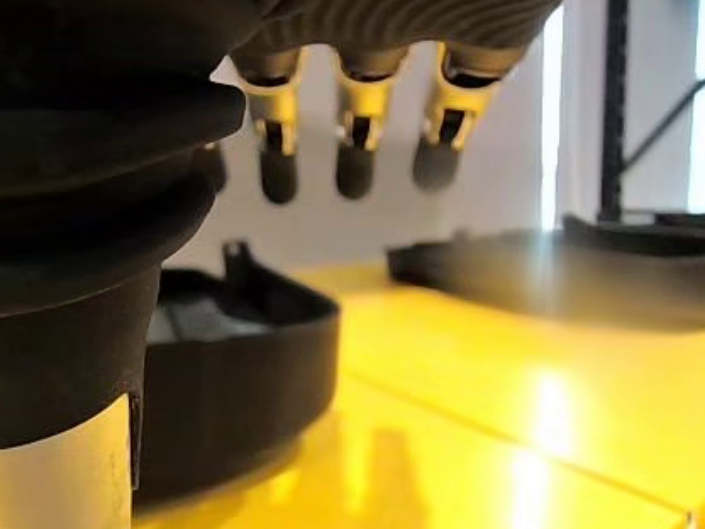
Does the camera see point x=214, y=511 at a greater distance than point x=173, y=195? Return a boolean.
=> True
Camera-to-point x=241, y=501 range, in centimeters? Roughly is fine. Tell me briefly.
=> Looking through the camera, point x=241, y=501 is about 15cm away.
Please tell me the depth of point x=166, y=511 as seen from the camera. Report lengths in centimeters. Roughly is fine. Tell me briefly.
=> The z-distance from the camera to point x=166, y=511 is 14cm.
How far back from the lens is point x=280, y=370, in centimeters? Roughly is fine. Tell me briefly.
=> Point x=280, y=370 lies at roughly 16cm from the camera.
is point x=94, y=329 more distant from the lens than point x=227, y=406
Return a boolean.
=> False
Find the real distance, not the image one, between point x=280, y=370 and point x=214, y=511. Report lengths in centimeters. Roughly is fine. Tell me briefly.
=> Point x=214, y=511 lies at a distance from point x=280, y=370 of about 4cm.
